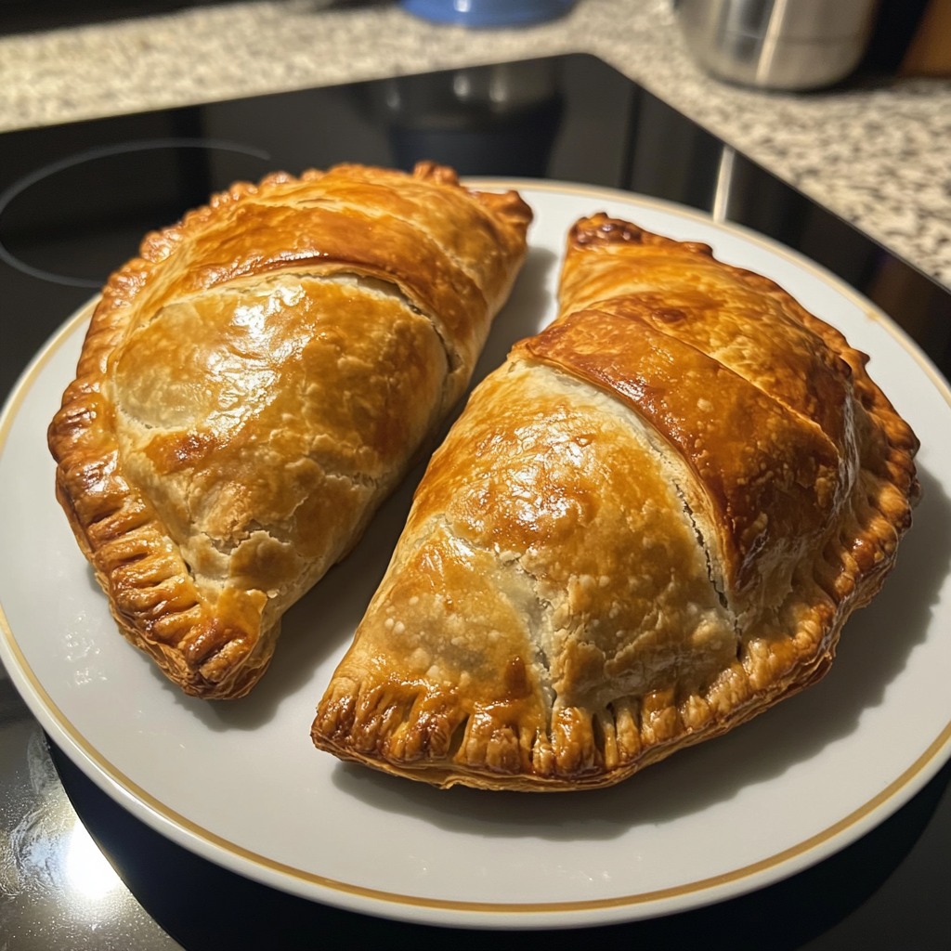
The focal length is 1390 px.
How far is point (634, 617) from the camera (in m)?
0.325
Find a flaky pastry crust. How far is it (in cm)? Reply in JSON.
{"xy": [626, 533], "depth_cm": 32.8}
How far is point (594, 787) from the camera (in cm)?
32.2
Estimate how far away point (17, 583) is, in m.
0.366
